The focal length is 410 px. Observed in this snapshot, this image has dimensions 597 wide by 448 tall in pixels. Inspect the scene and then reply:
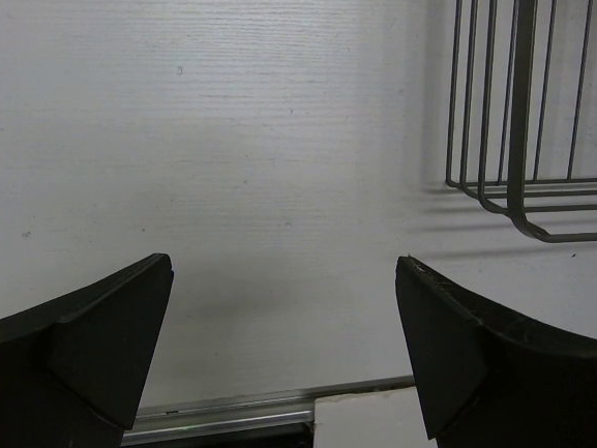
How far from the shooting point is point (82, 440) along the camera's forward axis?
9.1 cm

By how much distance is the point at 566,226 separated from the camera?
0.34m

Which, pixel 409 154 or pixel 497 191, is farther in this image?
pixel 497 191

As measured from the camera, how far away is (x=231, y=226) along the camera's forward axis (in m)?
0.28

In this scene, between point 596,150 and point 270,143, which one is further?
point 596,150

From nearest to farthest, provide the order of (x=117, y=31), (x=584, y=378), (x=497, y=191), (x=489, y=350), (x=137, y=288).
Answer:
(x=584, y=378)
(x=489, y=350)
(x=137, y=288)
(x=117, y=31)
(x=497, y=191)

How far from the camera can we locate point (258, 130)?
27.2cm

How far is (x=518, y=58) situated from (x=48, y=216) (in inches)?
11.00

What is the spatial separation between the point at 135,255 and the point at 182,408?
0.404ft

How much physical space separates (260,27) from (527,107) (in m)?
0.17

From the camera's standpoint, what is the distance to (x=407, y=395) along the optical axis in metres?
0.33

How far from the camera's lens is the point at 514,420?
6.9cm

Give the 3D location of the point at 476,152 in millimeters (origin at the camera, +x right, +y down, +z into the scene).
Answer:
(136, -55, 309)

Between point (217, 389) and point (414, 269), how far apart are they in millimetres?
230

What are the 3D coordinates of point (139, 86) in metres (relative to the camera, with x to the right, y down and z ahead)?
(-0.100, -0.086, 0.251)

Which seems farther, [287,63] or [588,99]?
[588,99]

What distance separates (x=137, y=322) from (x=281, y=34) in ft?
0.69

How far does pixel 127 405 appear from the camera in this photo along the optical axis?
115 mm

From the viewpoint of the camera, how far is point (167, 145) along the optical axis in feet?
0.86

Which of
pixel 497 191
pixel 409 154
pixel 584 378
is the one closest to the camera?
pixel 584 378

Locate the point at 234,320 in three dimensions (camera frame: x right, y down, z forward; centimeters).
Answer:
(-4.7, 7.0, 29.6)

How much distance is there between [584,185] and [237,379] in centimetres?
32.1

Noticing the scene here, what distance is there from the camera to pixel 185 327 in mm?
290
